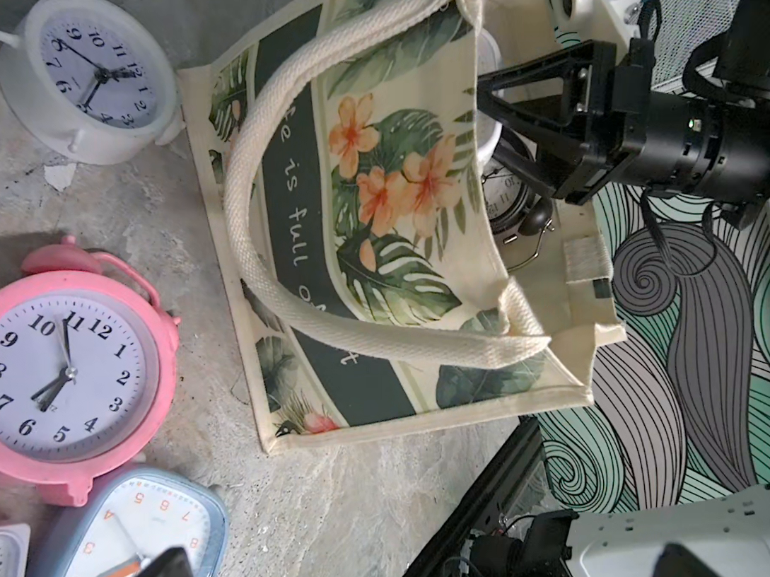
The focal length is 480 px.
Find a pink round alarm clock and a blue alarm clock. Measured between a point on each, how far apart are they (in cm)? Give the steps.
Pink round alarm clock: at (49, 370), depth ≈ 25.6 cm
Blue alarm clock: at (148, 512), depth ≈ 28.3 cm
Offset across the image ≈ 9.1 cm
Depth offset = 28.3 − 25.6 = 2.7 cm
Straight-line distance = √(offset across the image² + depth offset²) = √(9.1² + 2.7²) = 9.5 cm
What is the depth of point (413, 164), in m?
0.23
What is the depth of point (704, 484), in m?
0.73
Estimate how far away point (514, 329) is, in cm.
21.5
